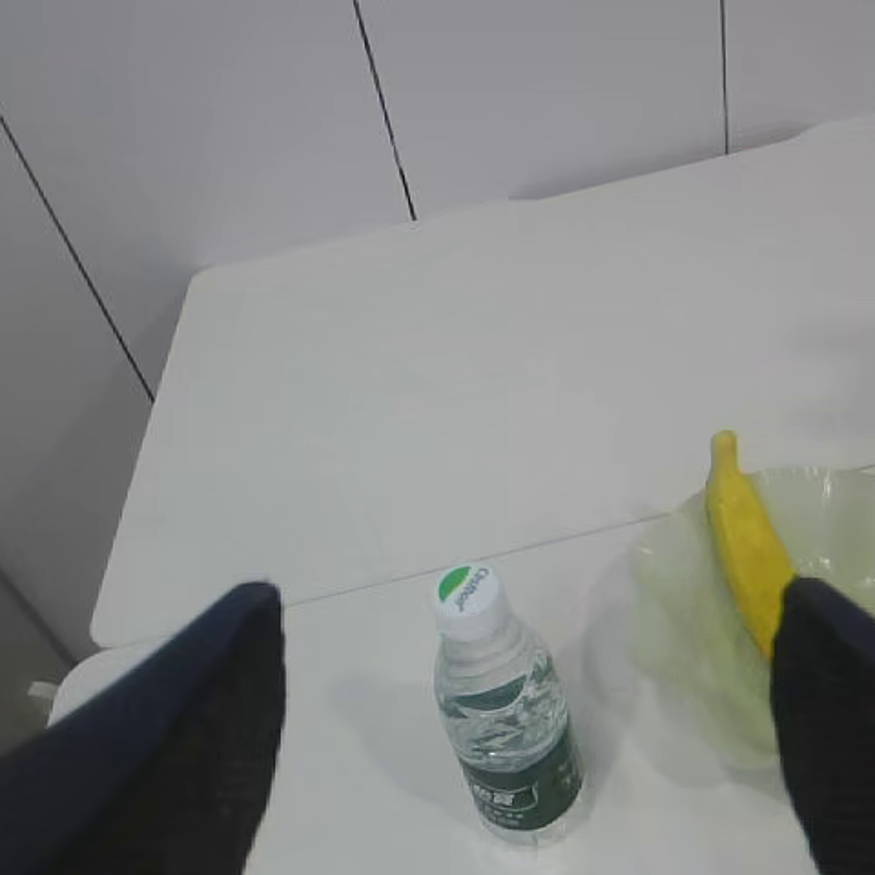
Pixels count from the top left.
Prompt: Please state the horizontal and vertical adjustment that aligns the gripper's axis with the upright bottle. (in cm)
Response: 0.6cm to the left and 19.8cm down

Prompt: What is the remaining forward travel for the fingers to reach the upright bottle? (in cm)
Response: 22.8cm

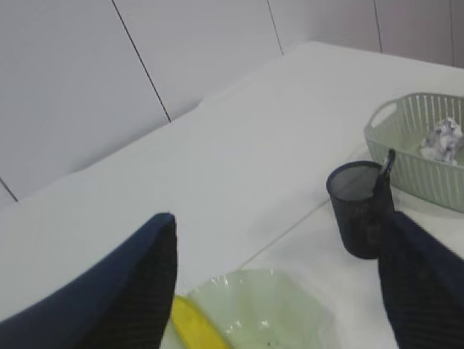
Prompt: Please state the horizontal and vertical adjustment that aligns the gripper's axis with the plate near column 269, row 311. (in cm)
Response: 0.5cm to the left and 32.1cm down

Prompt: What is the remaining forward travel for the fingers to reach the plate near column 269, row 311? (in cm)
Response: 30.5cm

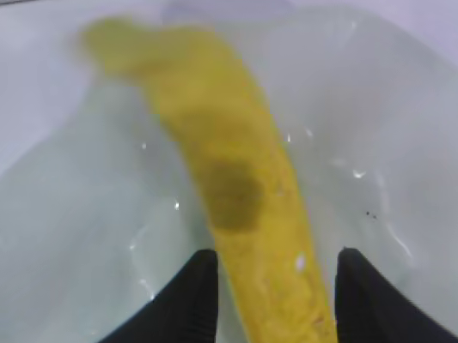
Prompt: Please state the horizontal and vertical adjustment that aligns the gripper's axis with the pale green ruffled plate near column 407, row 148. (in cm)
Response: 6.4cm to the right and 0.8cm up

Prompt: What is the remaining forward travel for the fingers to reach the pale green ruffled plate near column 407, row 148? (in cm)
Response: 9.6cm

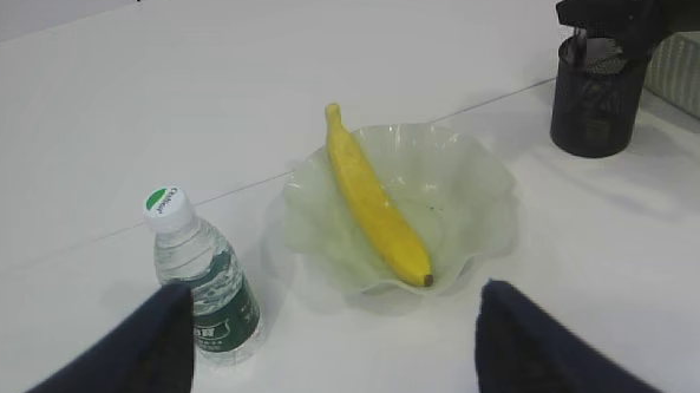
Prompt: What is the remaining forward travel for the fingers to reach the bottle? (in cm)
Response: 26.3cm

